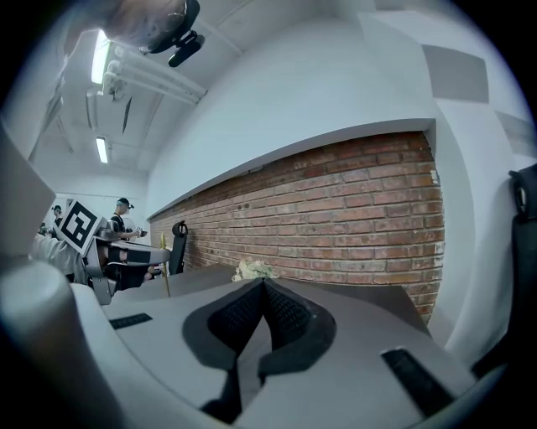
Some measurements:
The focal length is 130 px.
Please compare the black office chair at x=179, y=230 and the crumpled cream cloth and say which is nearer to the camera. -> crumpled cream cloth
